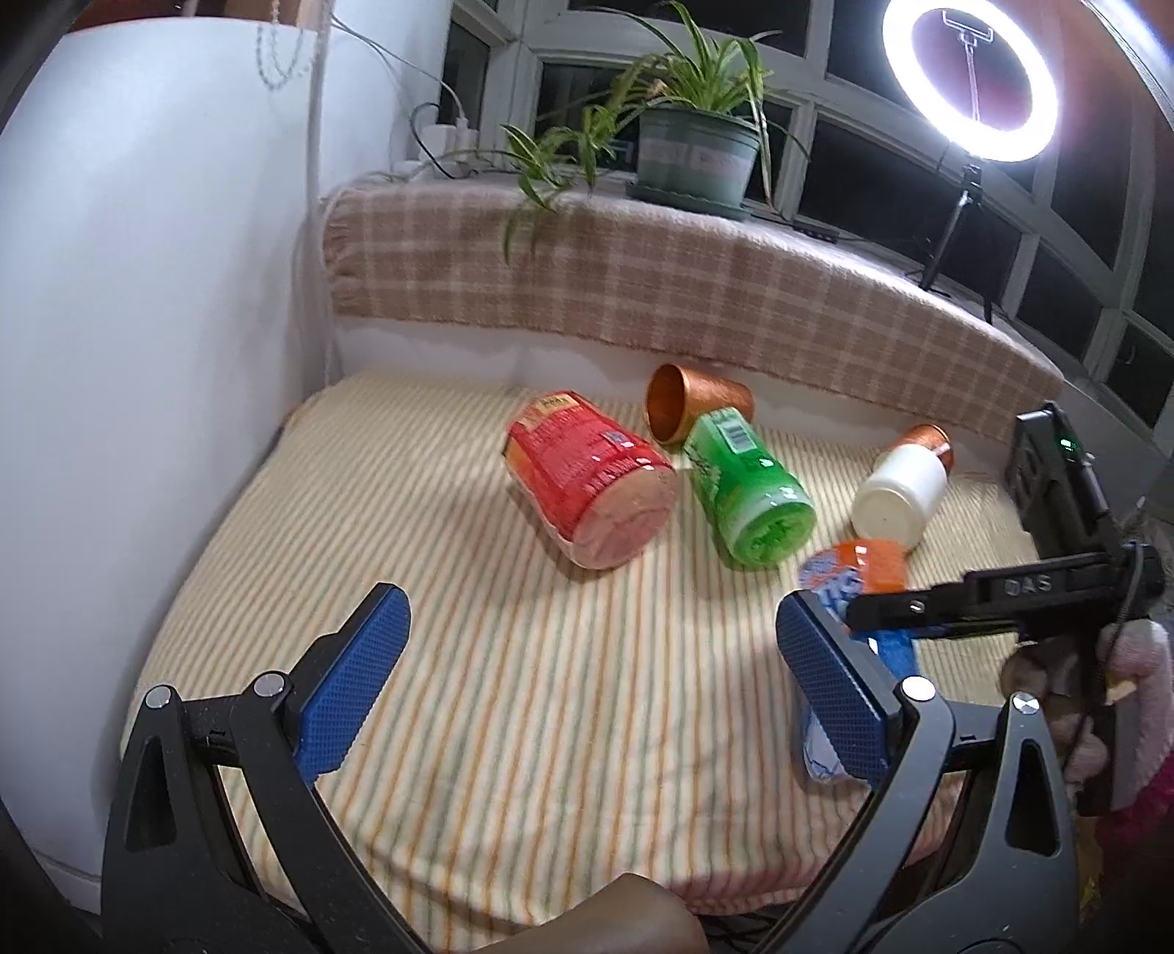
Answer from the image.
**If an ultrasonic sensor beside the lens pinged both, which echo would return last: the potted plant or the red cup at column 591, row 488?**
the potted plant

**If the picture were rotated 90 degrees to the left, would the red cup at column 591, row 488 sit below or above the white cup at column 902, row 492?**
below

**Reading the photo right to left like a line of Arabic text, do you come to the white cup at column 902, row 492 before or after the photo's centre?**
before

